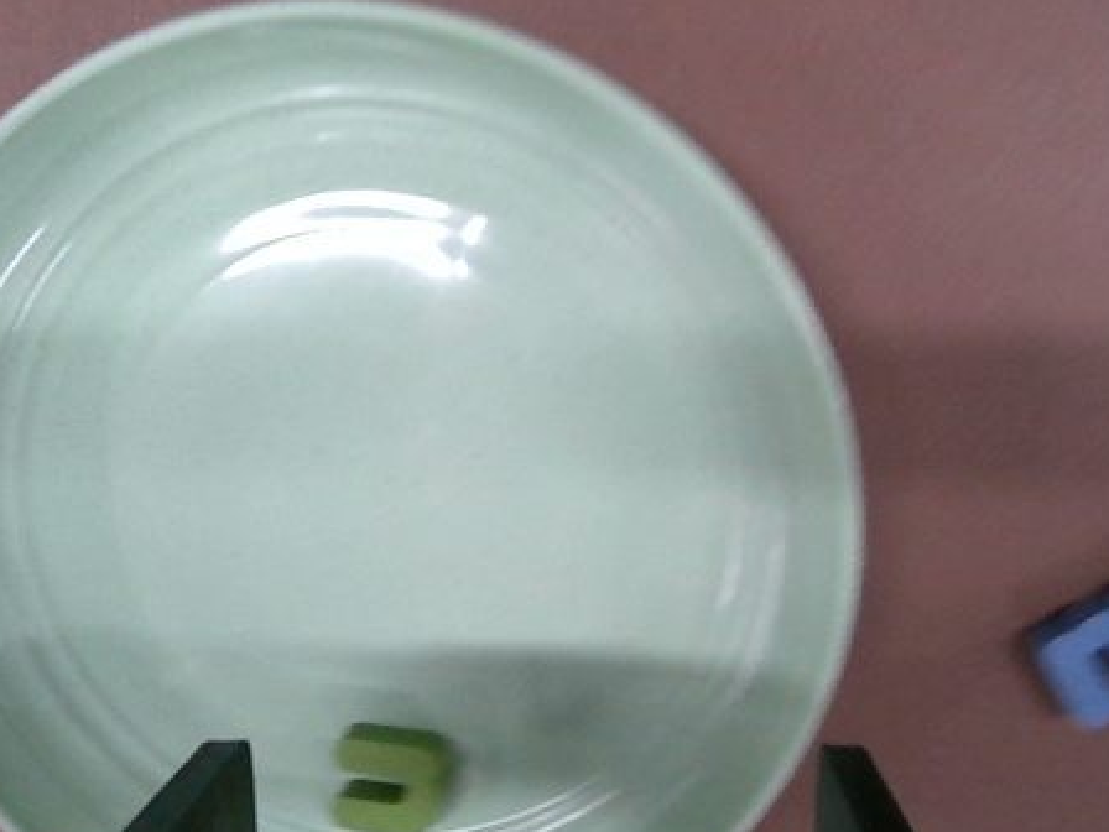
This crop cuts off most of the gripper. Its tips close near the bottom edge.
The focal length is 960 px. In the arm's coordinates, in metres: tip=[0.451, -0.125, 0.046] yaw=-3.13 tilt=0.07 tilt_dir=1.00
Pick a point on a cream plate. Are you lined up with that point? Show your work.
Cream plate: pixel (335, 375)
Going straight down, the gripper lands at: (557, 683)
Error right in the picture ≈ -0.045 m
Error up in the picture ≈ 0.071 m
Picture right, in the arm's axes = (cos(yaw), sin(yaw)) = (cos(-3.13), sin(-3.13)) = (-1.000, -0.012)
Picture up, in the arm's axes = (-sin(yaw), cos(yaw)) = (0.012, -1.000)
Move = error right · picture right + error up · picture up = -0.045 · (-1.000, -0.012) + 0.071 · (0.012, -1.000) = (0.046, -0.070) m
Goal = tip + move = (0.451, -0.125) + (0.046, -0.070) = (0.497, -0.195) m
Distance to move = √(0.046² + (-0.070)²) = 0.084 m
Lined up (within 0.02 m)? 0.084 ≥ 0.02, so no
